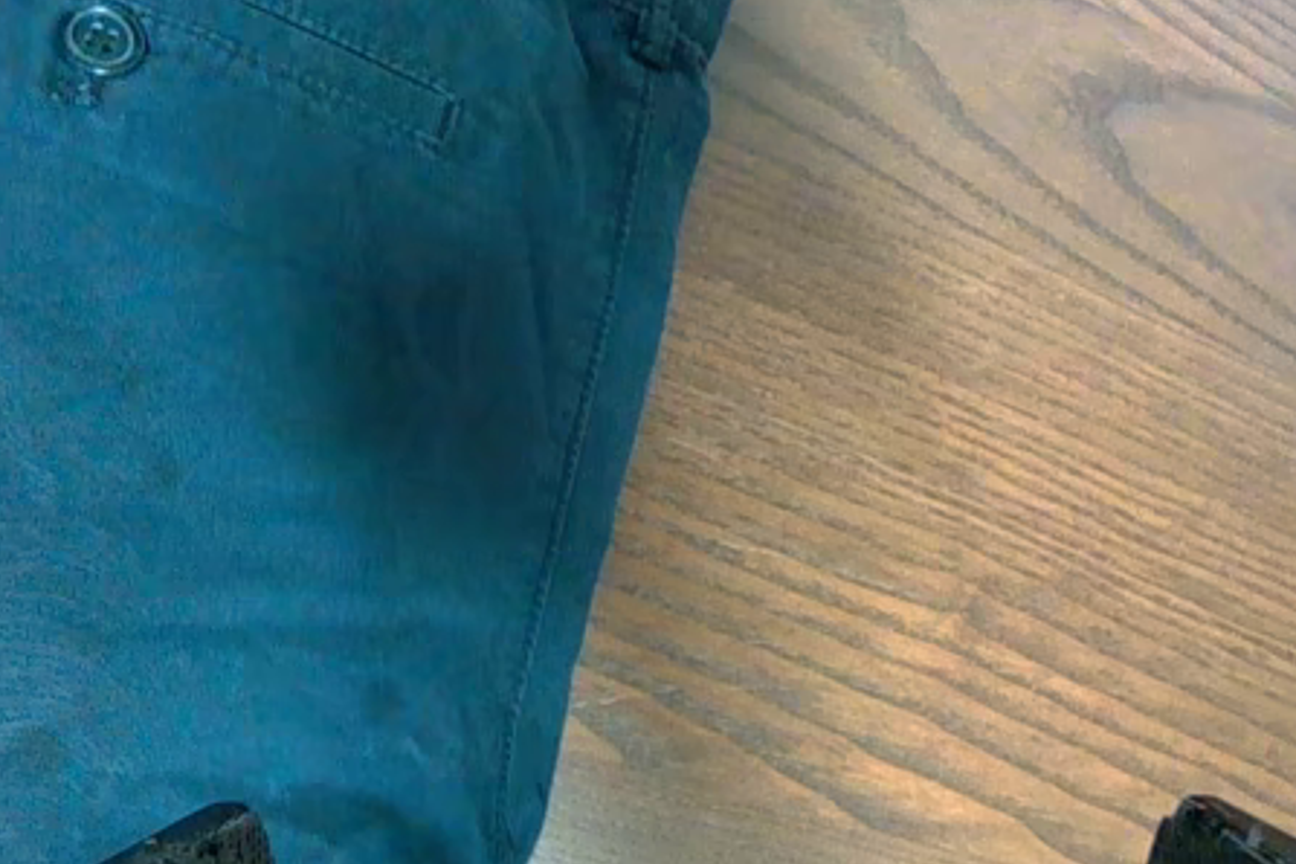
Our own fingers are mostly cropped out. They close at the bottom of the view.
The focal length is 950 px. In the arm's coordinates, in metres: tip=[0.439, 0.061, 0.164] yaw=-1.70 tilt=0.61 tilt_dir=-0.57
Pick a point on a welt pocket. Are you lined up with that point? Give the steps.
Welt pocket: at (253, 39)
Where the gripper would land if it went straight down: (538, 694)
Error right in the picture: about -0.068 m
Error up in the picture: about 0.142 m
Picture right, in the arm's axes = (cos(yaw), sin(yaw)) = (cos(-1.70), sin(-1.70)) = (-0.129, -0.992)
Picture up, in the arm's axes = (-sin(yaw), cos(yaw)) = (0.992, -0.129)
Move = error right * picture right + error up * picture up = -0.068 * (-0.129, -0.992) + 0.142 * (0.992, -0.129) = (0.150, 0.049) m
Target = tip + move = (0.439, 0.061) + (0.150, 0.049) = (0.589, 0.110) m
Length of the move = sqrt(0.150^2 + 0.049^2) = 0.158 m
Lined up (within 0.02 m)? 0.158 >= 0.02, so no
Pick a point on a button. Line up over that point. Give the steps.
Button: at (105, 39)
Where the gripper would land if it went straight down: (538, 694)
Error right in the picture: about -0.094 m
Error up in the picture: about 0.137 m
Picture right, in the arm's axes = (cos(yaw), sin(yaw)) = (cos(-1.70), sin(-1.70)) = (-0.129, -0.992)
Picture up, in the arm's axes = (-sin(yaw), cos(yaw)) = (0.992, -0.129)
Move = error right * picture right + error up * picture up = -0.094 * (-0.129, -0.992) + 0.137 * (0.992, -0.129) = (0.148, 0.076) m
Target = tip + move = (0.439, 0.061) + (0.148, 0.076) = (0.587, 0.137) m
Length of the move = sqrt(0.148^2 + 0.076^2) = 0.166 m
Lined up to begin with (within 0.02 m)? 0.166 >= 0.02, so no
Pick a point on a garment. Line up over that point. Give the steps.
Garment: at (227, 282)
Where the gripper would land if it went straight down: (538, 694)
Error right in the picture: about -0.070 m
Error up in the picture: about 0.090 m
Picture right, in the arm's axes = (cos(yaw), sin(yaw)) = (cos(-1.70), sin(-1.70)) = (-0.129, -0.992)
Picture up, in the arm's axes = (-sin(yaw), cos(yaw)) = (0.992, -0.129)
Move = error right * picture right + error up * picture up = -0.070 * (-0.129, -0.992) + 0.090 * (0.992, -0.129) = (0.098, 0.058) m
Target = tip + move = (0.439, 0.061) + (0.098, 0.058) = (0.537, 0.119) m
Length of the move = sqrt(0.098^2 + 0.058^2) = 0.114 m
Lined up to begin with (within 0.02 m)? 0.114 >= 0.02, so no
